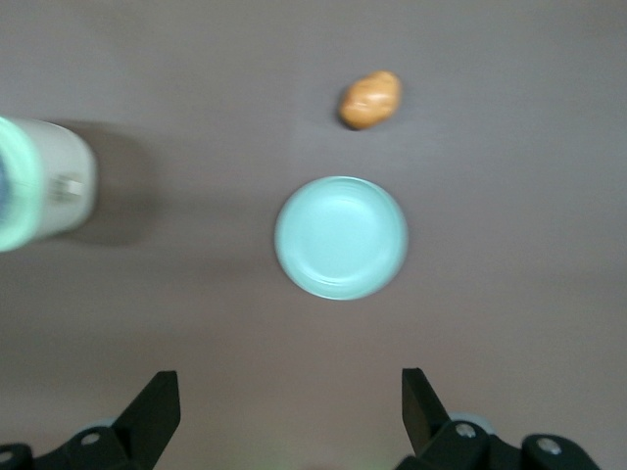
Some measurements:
Query: Could you estimate how far the spot at column 542, row 261 is from the camera? No need to be exact. Say it as you would aloud.
Result: Twenty-five inches.
Query: Could you estimate how far the spot at column 58, row 121 is from the camera? No need to be exact. Say it as you would aloud.
Result: Twenty-two inches.
Query: Could you estimate how far the spot at column 531, row 265 is from the camera? No need to be exact. Say it as you would aloud.
Result: Twenty-five inches.
Query: Could you estimate how far the spot at column 456, row 102 is from the camera? No need to be exact. Say it as you would aloud.
Result: Twenty-three inches.
Query: Could you estimate how far the spot at column 431, row 280 is from the camera? No need to be exact. Say it as you would aloud.
Result: Twenty-five inches.
Query: Could you estimate how far the spot at column 269, row 165 is from the camera? No need to be exact. Say it as you would aloud.
Result: Twenty-three inches.
Query: distance camera the spot at column 263, row 449
No need to be exact. Say it as you would aloud.
Result: Twenty-seven inches.
Query: What's the straight distance from the spot at column 263, row 449 over to the spot at column 456, row 102? No need to be exact. Say it as you would aloud.
Result: Twenty-seven inches.
